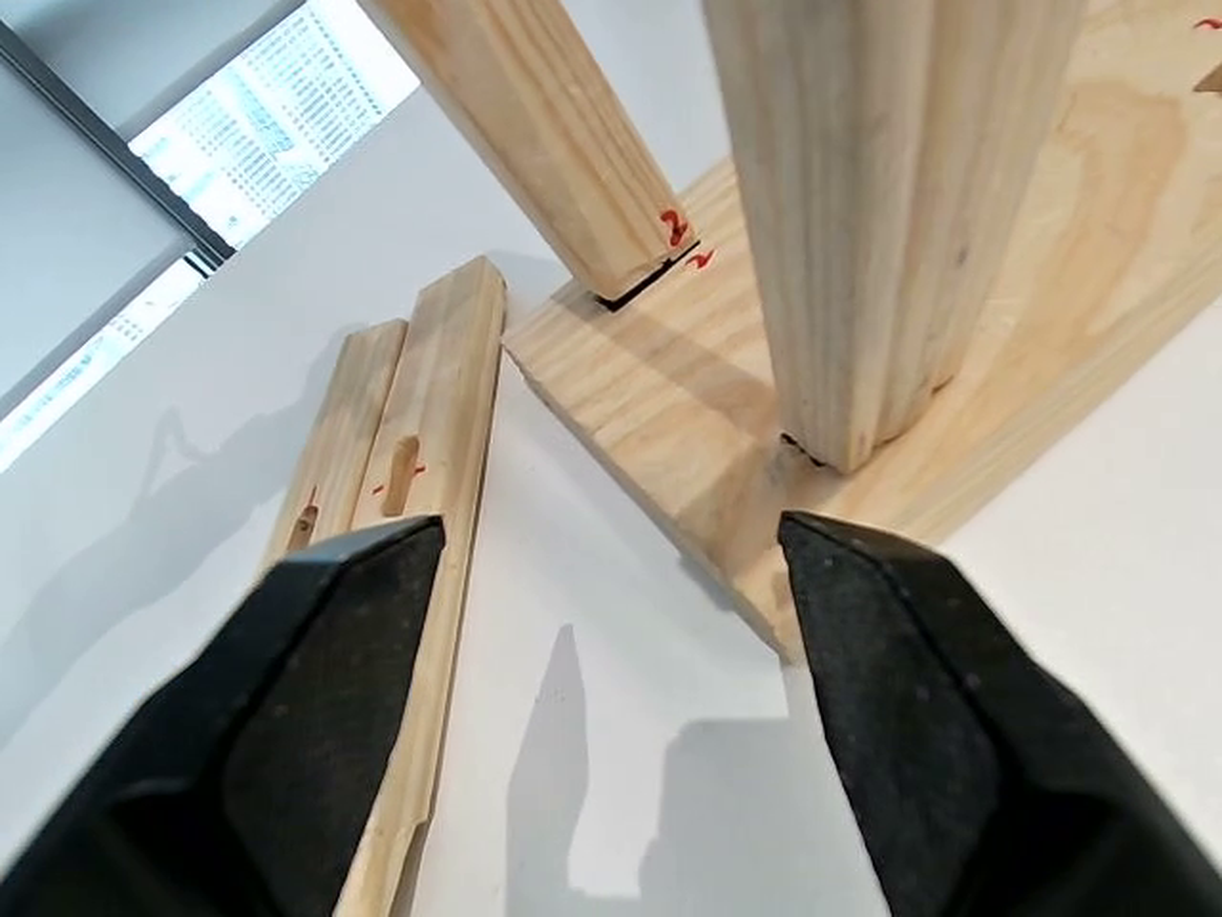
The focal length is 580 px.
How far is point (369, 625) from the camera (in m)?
0.075
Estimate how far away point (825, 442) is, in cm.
11.6
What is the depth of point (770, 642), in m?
0.129
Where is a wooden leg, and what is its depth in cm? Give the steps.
Location: (510, 71)
Edges: (482, 157), (599, 67)
Size in pixels = sqrt((599 - 482)**2 + (157 - 67)**2) = 148 px
Physical size ~ 3.9 cm
Distance from the camera = focal length * physical size / size in pixels = 580 * 3.9 / 148 = 15.3 cm
